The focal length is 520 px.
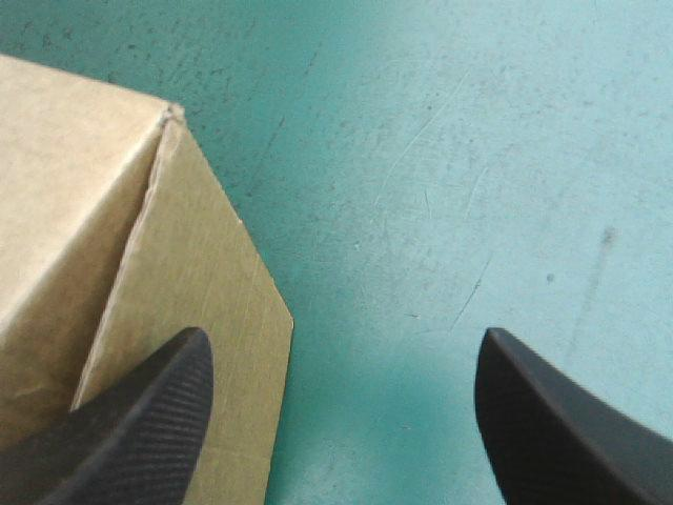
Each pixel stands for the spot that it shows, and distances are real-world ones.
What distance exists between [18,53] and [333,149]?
224 millimetres

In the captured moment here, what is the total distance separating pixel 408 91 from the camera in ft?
1.015

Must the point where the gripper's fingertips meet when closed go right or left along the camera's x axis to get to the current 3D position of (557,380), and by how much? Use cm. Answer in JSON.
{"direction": "right", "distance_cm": 3.9}

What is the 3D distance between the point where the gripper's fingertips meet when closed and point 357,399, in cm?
15.8

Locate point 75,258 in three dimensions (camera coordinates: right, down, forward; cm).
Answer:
(-4.6, 0.5, 9.2)

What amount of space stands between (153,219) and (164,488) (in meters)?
0.052

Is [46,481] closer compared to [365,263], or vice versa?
[46,481]

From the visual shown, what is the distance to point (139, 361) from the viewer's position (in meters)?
0.112

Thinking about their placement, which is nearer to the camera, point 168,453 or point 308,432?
point 168,453

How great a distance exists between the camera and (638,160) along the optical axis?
28.4 centimetres

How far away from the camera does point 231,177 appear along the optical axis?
1.013 feet

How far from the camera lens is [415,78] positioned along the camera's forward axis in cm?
31.1

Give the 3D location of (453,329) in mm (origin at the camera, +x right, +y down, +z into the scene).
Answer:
(62, 53, 273)

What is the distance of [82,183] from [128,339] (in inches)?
1.30

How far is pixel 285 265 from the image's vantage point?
0.292m

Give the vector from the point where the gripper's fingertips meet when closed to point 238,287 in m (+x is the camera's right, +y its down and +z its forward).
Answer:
(-0.034, -0.012, 0.052)

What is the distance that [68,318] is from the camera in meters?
0.094

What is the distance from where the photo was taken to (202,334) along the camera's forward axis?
0.376 feet

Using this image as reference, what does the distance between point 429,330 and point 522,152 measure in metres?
0.113

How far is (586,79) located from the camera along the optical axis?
298 millimetres

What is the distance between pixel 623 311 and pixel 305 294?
16.4 centimetres

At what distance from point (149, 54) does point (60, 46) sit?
6.3 cm

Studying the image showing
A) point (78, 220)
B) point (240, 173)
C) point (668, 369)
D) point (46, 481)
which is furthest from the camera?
point (240, 173)

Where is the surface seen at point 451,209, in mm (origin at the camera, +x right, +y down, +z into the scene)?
(65, -10, 289)

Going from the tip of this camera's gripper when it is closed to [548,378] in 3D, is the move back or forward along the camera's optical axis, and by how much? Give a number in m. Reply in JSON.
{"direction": "back", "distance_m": 0.028}

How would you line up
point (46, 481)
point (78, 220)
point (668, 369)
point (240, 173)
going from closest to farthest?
1. point (46, 481)
2. point (78, 220)
3. point (668, 369)
4. point (240, 173)
